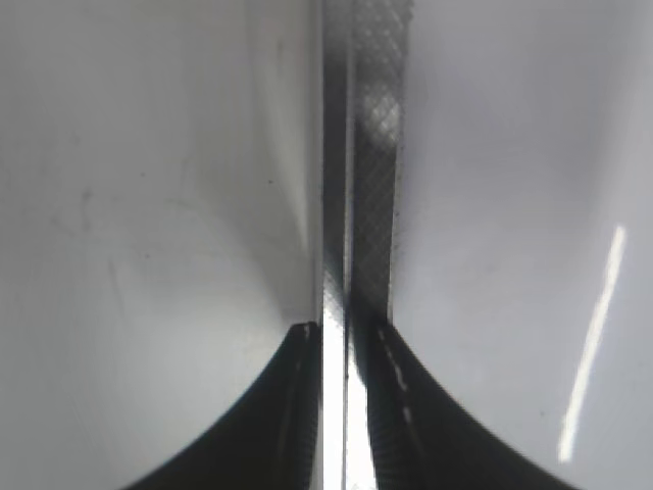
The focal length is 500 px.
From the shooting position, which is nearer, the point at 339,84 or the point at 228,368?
the point at 339,84

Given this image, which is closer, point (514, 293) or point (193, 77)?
point (193, 77)

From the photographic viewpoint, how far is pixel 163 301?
12.4 cm

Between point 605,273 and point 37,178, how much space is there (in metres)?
0.13

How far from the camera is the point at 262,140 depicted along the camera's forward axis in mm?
109

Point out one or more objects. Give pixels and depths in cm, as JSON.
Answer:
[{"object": "frame strip", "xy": [373, 153], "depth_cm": 10.6}]

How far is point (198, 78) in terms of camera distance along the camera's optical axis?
10.3cm

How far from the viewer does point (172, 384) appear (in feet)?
0.44

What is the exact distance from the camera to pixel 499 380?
0.14 meters

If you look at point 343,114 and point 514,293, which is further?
point 514,293

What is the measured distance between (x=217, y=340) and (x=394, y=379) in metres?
0.06

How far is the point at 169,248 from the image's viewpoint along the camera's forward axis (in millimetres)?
119

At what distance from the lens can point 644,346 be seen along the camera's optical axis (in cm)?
13.4

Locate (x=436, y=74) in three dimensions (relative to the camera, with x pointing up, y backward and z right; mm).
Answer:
(31, -102, 22)

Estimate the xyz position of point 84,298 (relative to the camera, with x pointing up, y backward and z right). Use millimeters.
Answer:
(-17, -122, -59)

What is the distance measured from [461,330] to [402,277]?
0.02 metres

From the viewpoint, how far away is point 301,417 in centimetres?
8.3

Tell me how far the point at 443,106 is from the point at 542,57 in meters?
0.02
